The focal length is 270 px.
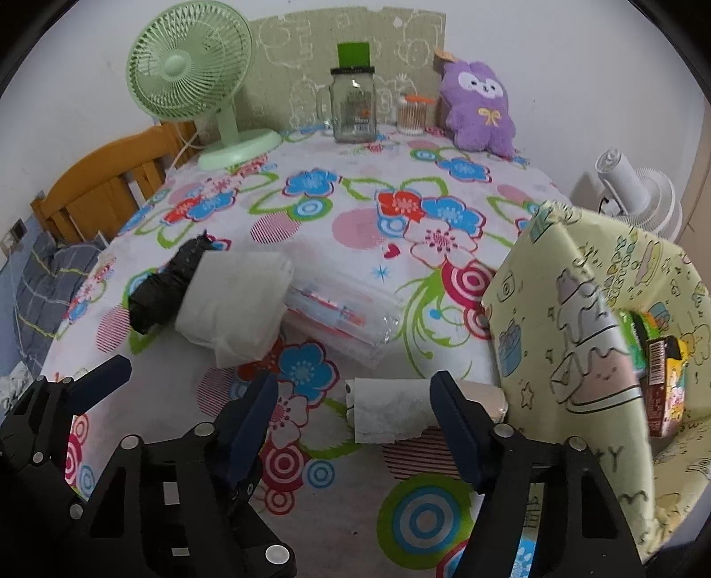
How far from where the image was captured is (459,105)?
1.169ft

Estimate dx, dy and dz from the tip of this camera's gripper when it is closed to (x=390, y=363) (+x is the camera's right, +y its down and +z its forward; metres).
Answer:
(0.022, 0.000, 0.036)

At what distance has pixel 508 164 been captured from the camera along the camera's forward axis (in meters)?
0.366

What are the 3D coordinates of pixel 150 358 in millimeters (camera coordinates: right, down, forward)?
(-161, 43, 171)

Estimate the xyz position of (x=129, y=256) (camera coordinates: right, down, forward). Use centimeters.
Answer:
(-28.6, -6.2, 25.9)

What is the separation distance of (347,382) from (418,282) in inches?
3.99

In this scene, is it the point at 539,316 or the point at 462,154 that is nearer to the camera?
the point at 539,316

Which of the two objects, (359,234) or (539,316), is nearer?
(539,316)

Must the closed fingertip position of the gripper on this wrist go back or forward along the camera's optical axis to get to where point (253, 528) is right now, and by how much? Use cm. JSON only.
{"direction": "back", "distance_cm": 6.8}

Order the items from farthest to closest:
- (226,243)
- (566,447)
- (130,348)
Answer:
(226,243) > (130,348) > (566,447)

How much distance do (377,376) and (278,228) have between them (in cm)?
17.7

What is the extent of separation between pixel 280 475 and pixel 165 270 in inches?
7.18

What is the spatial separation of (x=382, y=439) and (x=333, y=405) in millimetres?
39

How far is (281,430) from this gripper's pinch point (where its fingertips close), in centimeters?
5.6

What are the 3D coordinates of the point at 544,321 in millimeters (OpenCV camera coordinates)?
(84, 7, 100)

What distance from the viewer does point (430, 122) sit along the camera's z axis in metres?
0.473

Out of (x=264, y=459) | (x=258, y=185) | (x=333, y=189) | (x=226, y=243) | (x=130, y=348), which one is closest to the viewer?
(x=264, y=459)

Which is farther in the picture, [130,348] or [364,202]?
[364,202]

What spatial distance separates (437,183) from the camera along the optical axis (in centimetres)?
30.5

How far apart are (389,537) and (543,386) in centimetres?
10.5

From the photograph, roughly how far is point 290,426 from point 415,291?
12.7 cm

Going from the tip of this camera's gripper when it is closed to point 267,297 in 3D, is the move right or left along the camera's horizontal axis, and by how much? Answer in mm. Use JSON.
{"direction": "left", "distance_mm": 51}

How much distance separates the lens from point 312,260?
0.225 metres

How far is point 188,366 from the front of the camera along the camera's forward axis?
0.167 meters

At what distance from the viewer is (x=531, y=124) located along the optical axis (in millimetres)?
432

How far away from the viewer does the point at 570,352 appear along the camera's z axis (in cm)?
7.8

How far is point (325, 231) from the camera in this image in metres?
0.249
